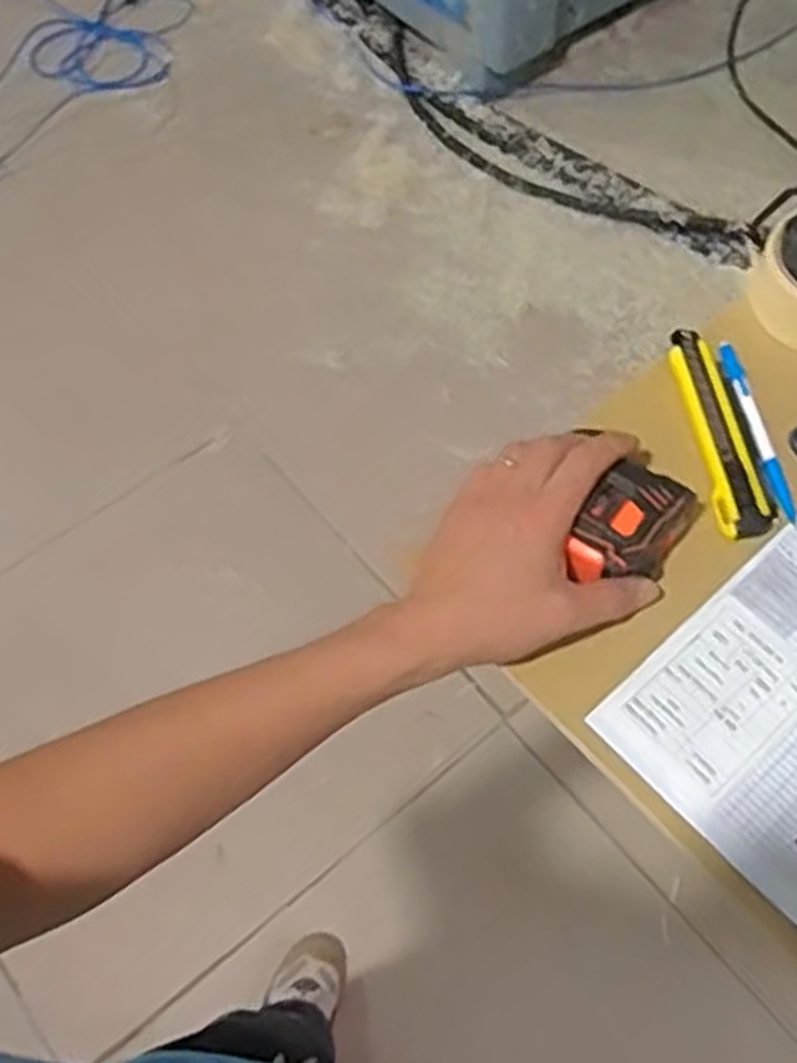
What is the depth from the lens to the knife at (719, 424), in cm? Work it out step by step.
Opposite edges: (683, 329), (753, 537)
True size parallel to the image plane: about 13.9 cm
Size in the image = sqrt((753 - 683)^2 + (537 - 329)^2) = 219 px
Focal length: about 980 px
Distance = focal length * true size / size in the image = 980 * 13.9 / 219 = 62.2 cm
